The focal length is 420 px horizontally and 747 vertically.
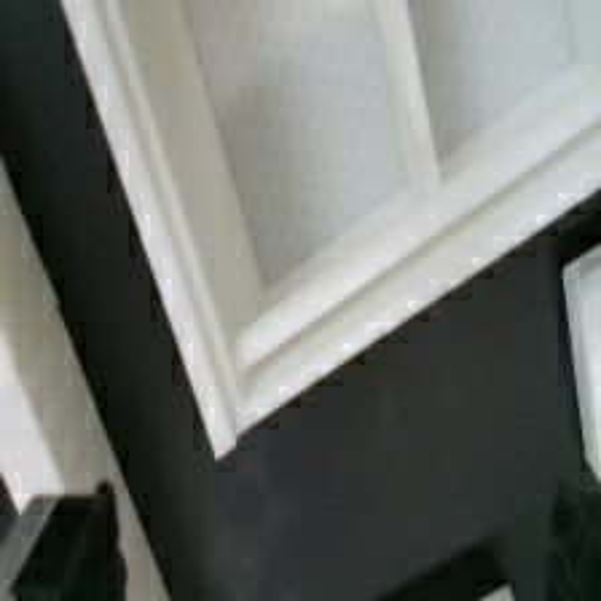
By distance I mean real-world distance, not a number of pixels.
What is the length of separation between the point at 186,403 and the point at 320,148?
3.35 inches

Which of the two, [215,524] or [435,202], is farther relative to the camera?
[215,524]

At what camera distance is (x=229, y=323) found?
0.12 meters

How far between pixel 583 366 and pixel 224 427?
142 mm

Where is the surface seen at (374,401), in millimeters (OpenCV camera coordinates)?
(30, 26, 182)

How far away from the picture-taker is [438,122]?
0.16 m

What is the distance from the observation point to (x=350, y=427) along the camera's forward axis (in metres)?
0.18

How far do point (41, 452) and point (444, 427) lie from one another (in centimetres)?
16.0

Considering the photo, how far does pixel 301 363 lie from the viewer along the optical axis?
116mm

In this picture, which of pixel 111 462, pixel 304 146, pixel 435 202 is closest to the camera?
pixel 435 202

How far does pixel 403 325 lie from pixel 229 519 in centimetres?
9.4

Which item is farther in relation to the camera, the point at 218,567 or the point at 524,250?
the point at 218,567

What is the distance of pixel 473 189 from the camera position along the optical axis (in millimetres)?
110

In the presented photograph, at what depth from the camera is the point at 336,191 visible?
164mm

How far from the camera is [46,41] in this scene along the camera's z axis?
156 mm

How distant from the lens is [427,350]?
177 millimetres

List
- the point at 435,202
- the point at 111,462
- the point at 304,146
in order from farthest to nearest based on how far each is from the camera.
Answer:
the point at 111,462
the point at 304,146
the point at 435,202

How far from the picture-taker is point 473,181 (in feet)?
0.36

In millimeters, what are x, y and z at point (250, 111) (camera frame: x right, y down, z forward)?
(-20, -39, 159)

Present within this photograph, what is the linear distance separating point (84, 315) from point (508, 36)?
0.577 ft

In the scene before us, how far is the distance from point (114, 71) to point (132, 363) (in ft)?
0.32

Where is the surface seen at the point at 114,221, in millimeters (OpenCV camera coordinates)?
(-76, -17, 169)

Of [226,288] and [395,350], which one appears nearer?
[226,288]
